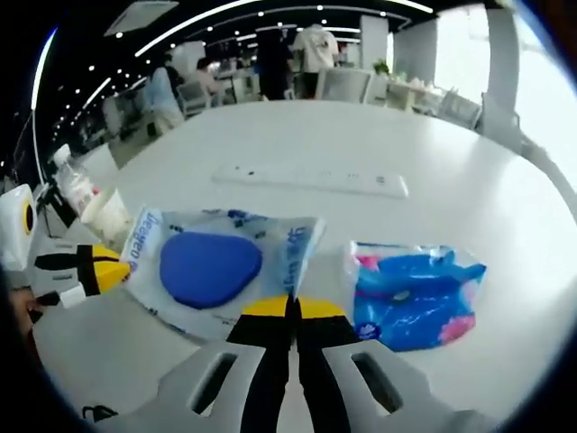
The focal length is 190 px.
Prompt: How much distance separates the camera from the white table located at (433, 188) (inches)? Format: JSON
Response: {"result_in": 9.5}

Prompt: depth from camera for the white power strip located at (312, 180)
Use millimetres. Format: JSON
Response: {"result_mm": 266}

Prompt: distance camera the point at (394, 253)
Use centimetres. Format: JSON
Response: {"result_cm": 17.2}

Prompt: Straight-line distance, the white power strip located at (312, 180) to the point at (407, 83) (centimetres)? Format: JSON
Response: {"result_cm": 306.0}

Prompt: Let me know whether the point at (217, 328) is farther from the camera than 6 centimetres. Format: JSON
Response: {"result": true}

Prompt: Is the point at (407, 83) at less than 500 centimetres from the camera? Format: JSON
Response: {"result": true}

